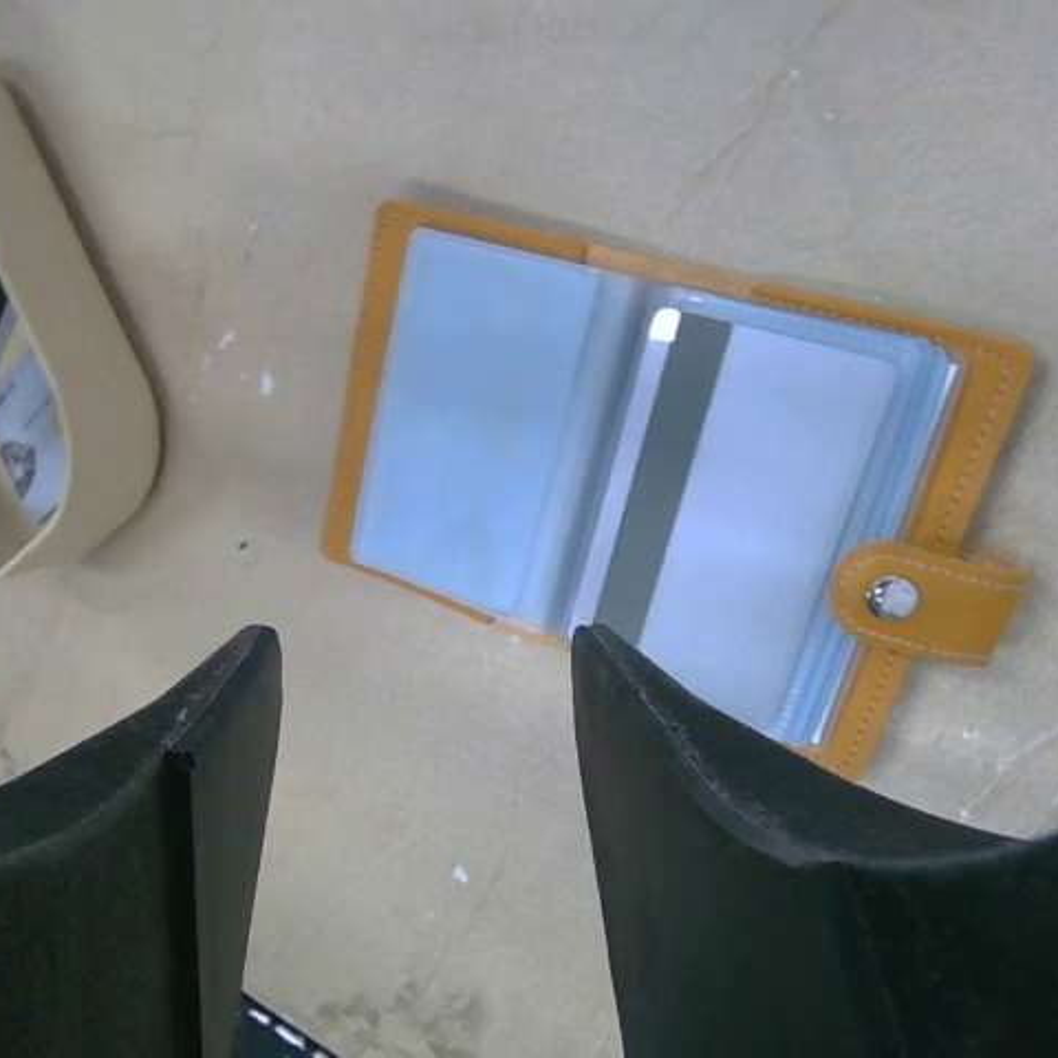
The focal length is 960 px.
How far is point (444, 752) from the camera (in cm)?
29.0
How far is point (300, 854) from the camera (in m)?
0.33
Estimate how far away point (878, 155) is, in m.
0.20
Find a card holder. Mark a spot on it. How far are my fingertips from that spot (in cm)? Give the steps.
Where the fingertips would meet: pixel (424, 643), depth ≈ 15.0 cm
Card holder: pixel (666, 446), depth ≈ 22.2 cm
Ahead = object depth - fingertip depth = 22.2 - 15.0 = 7.2 cm
Right of the fingertips ≈ 5.5 cm
Down from the fingertips ≈ -3.8 cm
Total distance = √(ahead² + right² + down²) = √(7.2² + 5.5² + (-3.8)²) = 9.8 cm
